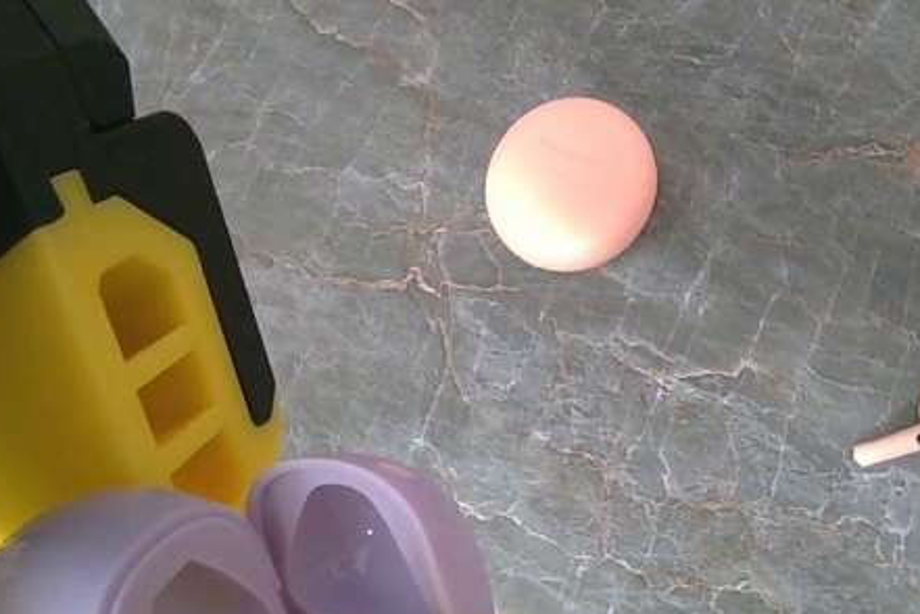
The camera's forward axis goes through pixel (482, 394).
Suppose the camera sits at the origin with axes x right, y down, z forward. Where, in millimetres, is the open lid?
[-13, 17, 83]
